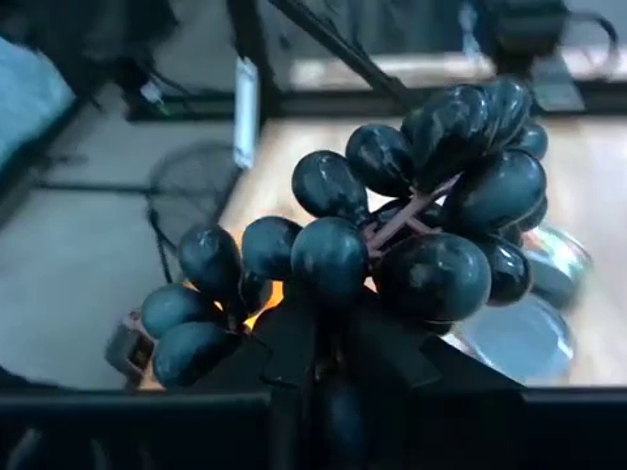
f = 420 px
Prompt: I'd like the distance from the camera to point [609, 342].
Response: 38.4 centimetres

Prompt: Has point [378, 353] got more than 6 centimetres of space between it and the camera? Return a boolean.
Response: true

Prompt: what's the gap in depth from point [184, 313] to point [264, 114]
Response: 58.1 centimetres

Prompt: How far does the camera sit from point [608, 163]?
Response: 52.5 centimetres

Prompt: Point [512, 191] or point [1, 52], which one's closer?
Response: point [512, 191]

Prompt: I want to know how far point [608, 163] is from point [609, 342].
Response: 24.7 centimetres

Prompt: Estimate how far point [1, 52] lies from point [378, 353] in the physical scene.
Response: 250.7 centimetres

